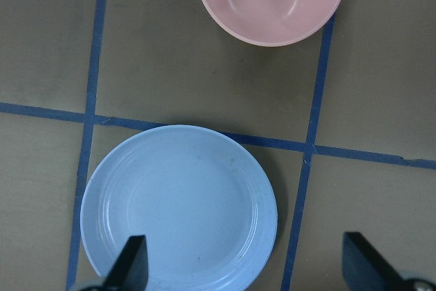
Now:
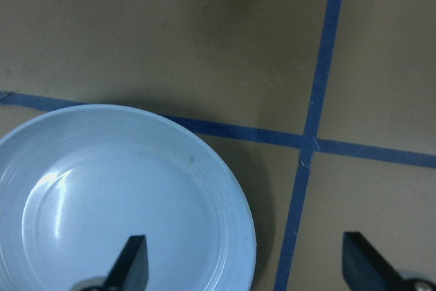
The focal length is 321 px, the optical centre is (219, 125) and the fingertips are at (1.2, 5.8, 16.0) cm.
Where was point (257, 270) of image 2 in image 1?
[277, 234]
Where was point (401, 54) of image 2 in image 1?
[368, 89]
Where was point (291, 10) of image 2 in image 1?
[296, 62]
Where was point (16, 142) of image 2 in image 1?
[121, 151]
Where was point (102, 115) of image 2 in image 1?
[177, 132]
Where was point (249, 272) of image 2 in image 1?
[272, 236]
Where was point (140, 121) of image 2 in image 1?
[201, 135]
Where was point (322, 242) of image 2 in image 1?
[320, 215]
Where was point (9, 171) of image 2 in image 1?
[114, 171]
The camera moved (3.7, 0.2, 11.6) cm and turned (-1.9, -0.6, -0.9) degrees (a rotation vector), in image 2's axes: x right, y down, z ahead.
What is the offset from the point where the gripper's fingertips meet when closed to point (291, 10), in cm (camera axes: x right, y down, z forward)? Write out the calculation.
Match in image 1: (296, 62)
Lens distortion: small
With the camera's turn undone = (296, 62) rotated by (1.9, 0.6, 0.9) degrees = (301, 52)
Disparity in y = 52 - 10 = 42 px
Pixels from centre = 52 - 125 = -73 px
Depth = (focal length * move down - pixels from centre * move ahead) / disparity = (321 * 0.2 - (-73) * 11.6) / 42 = (64.2 - (-846.8)) / 42 = 911 / 42 = 21.7 cm
Right of the camera = (x - centre x) * depth / focal length = (291 - 219) * 21.7 / 321 = 4.9 cm
Down from the camera = (y - centre y) * depth / focal length = (10 - 125) * 21.7 / 321 = -7.8 cm
From the fingertips = (right, down, depth) - fingertips = (4.9, -7.8, 21.7) - (1.2, 5.8, 16.0) = (3.7, -13.6, 5.7) cm
Is that point where the fingertips would close? no
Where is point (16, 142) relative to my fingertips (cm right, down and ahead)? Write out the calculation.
Match in image 1: (121, 151)
Lens distortion: small
With the camera's turn undone = (121, 151) rotated by (1.9, 0.6, 0.9) degrees = (125, 139)
Disparity in x = 125 - 16 = 109 px
Pixels from centre = 125 - 219 = -94 px
Depth = (focal length * move right - pixels from centre * move ahead) / disparity = (321 * 3.7 - (-94) * 11.6) / 109 = (1187.7 - (-1090.4)) / 109 = 2278.1 / 109 = 20.9 cm
Right of the camera = (x - centre x) * depth / focal length = (16 - 219) * 20.9 / 321 = -13.2 cm
Down from the camera = (y - centre y) * depth / focal length = (142 - 125) * 20.9 / 321 = 1.1 cm
From the fingertips = (right, down, depth) - fingertips = (-13.2, 1.1, 20.9) - (1.2, 5.8, 16.0) = (-14.4, -4.7, 4.9) cm
Is that point where the fingertips would close? no
